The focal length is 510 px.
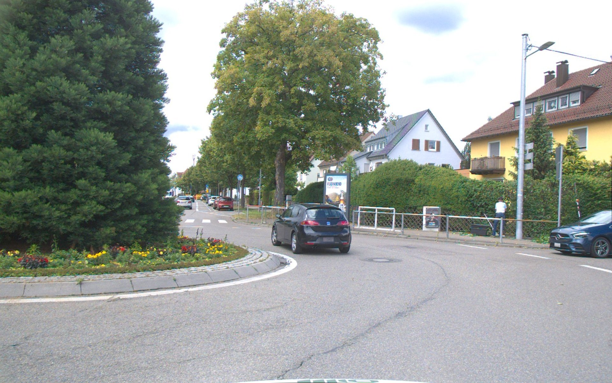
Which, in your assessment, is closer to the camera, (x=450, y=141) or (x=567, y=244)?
(x=567, y=244)

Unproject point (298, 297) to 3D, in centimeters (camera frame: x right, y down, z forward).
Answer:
(-19, 165, 815)

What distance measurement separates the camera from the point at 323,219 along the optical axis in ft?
50.2

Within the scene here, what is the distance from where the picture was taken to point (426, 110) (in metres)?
63.5

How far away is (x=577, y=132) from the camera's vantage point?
110 feet

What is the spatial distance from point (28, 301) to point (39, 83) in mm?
4830

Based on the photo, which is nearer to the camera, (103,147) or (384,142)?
(103,147)

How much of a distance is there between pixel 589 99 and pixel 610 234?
21414 millimetres

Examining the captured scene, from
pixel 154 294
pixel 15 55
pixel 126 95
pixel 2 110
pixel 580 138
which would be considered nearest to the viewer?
pixel 154 294

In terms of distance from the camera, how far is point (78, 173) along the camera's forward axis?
10815mm

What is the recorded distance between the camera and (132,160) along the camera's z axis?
39.4ft

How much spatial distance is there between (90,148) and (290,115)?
2254 centimetres

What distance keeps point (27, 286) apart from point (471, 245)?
15.4 m

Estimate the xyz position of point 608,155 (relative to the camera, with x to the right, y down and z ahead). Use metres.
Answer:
(17.86, -1.87, 30.95)

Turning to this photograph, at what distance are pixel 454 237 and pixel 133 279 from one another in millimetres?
16131

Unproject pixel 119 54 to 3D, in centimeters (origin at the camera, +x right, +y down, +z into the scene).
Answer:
(-435, -289, 1168)

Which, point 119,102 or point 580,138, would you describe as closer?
point 119,102

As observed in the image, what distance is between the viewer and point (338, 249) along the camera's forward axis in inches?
578

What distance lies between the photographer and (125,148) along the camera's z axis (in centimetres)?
1203

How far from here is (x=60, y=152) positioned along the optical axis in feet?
34.1

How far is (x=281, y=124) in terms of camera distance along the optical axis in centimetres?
3113

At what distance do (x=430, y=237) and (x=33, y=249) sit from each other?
15540mm

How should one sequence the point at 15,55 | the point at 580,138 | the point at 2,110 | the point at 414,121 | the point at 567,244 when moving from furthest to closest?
1. the point at 414,121
2. the point at 580,138
3. the point at 567,244
4. the point at 15,55
5. the point at 2,110
